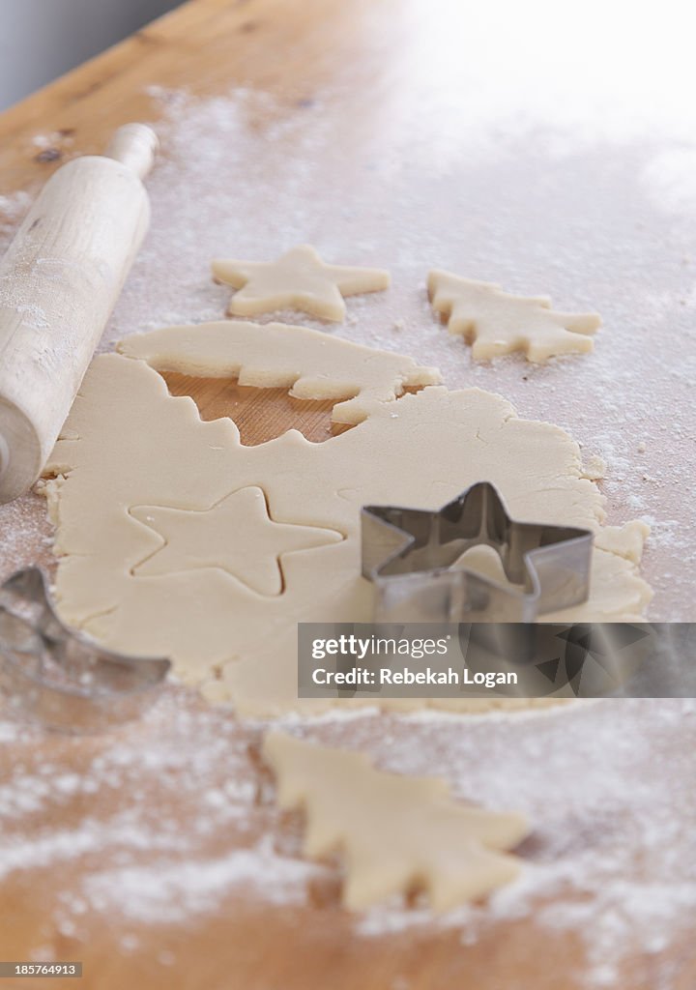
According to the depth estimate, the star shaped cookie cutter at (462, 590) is 575 mm from the camera.
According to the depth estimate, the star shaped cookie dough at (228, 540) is 625 mm from the camera.
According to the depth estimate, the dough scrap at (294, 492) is 648 mm from the camera.
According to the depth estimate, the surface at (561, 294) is 778 mm from the camera.
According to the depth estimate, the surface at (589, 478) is 659 mm from the camera.
